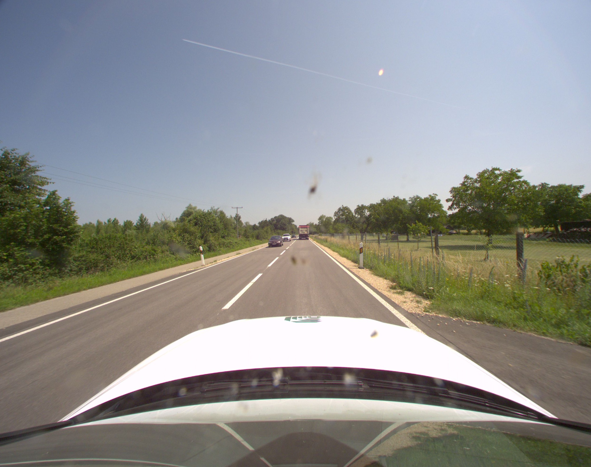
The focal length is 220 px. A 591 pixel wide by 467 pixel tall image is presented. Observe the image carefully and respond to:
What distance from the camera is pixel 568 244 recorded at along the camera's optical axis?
2263cm

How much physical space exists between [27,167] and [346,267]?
1560cm

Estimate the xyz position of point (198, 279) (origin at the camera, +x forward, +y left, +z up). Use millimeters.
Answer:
(8365, 3828, -1755)

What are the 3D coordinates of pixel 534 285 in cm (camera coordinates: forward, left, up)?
(459, -488, -110)

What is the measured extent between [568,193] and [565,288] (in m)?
42.2

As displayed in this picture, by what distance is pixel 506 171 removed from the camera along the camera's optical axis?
24.0m

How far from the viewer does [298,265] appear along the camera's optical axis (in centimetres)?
1077

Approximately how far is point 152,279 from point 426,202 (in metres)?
41.6

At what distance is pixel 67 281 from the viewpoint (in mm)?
8949

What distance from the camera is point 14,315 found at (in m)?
5.71

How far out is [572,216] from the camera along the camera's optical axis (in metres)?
30.0

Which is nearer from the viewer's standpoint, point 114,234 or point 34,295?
point 34,295

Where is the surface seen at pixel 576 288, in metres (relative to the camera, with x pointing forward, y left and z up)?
(3.72, -4.66, -0.93)

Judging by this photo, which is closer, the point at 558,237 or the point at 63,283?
the point at 63,283

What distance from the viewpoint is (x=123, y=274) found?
35.1ft

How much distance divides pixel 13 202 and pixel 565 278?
18212mm

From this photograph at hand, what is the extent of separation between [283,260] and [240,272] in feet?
13.5

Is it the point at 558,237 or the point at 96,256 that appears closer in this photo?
the point at 96,256

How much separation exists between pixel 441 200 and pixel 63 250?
47.0m

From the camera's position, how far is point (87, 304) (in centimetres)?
598

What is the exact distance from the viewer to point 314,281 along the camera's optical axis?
6957 millimetres

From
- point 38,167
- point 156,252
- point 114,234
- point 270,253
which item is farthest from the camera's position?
point 114,234

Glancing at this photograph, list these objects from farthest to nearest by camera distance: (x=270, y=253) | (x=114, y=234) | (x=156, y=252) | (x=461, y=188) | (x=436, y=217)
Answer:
(x=436, y=217)
(x=114, y=234)
(x=461, y=188)
(x=270, y=253)
(x=156, y=252)
